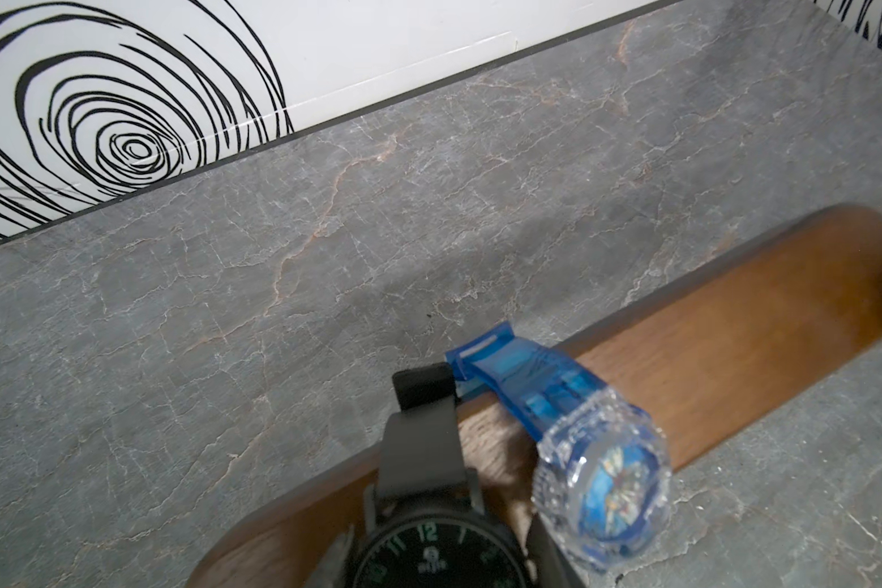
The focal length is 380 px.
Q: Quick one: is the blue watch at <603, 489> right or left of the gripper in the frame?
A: right
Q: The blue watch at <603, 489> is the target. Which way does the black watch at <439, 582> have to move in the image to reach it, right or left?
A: right
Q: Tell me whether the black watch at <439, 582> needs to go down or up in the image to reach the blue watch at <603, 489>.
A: up
